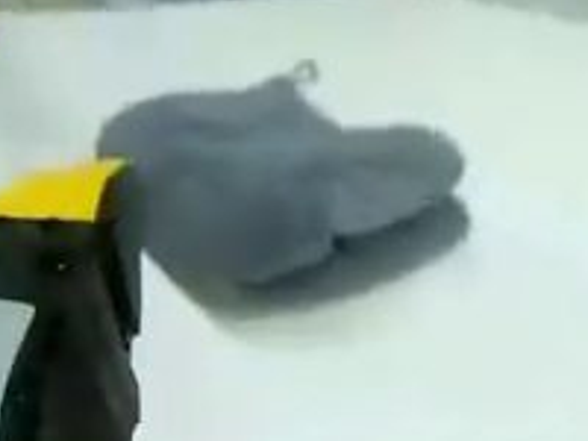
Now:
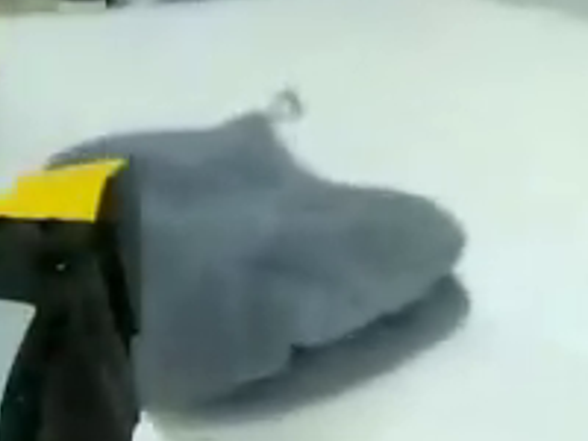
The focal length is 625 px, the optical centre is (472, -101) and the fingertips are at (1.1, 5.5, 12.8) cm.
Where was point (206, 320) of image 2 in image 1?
[265, 216]
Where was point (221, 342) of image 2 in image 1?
[278, 233]
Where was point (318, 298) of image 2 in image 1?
[355, 197]
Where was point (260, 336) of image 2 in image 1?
[310, 226]
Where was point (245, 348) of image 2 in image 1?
[298, 236]
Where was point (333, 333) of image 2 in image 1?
[369, 227]
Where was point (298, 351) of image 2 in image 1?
[338, 241]
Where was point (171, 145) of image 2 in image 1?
[205, 102]
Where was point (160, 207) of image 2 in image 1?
[206, 142]
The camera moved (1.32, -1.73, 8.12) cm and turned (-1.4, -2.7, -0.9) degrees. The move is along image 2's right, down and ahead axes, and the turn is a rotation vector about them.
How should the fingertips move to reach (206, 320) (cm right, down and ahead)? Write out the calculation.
Match in image 1: (265, 216)
Lens distortion: too large to triangulate
Depth by eye ≈ 17.8 cm
Right of the camera ≈ -9.9 cm
Down from the camera ≈ 15.7 cm
Offset = (right, down, depth) − fingertips = (-9.9, 15.7, 17.8) − (1.1, 5.5, 12.8) = (-11.0, 10.2, 5.0) cm
Is that point where the fingertips would close? no
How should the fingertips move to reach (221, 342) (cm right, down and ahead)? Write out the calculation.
Match in image 1: (278, 233)
Lens distortion: too large to triangulate
Depth by eye ≈ 17.4 cm
Right of the camera ≈ -9.3 cm
Down from the camera ≈ 16.4 cm
Offset = (right, down, depth) − fingertips = (-9.3, 16.4, 17.4) − (1.1, 5.5, 12.8) = (-10.4, 10.9, 4.6) cm
Is that point where the fingertips would close? no
